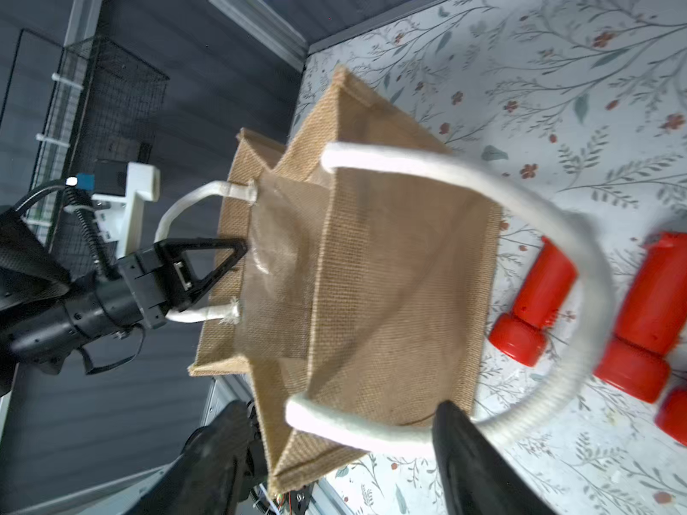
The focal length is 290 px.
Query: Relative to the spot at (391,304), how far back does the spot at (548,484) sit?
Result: 7.4 cm
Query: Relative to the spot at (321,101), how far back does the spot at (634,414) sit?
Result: 6.0 cm
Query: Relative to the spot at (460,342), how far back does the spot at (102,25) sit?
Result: 20.8 cm
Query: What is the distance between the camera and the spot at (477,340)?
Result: 30.8 cm
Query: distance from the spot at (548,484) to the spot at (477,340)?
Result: 13.0 cm
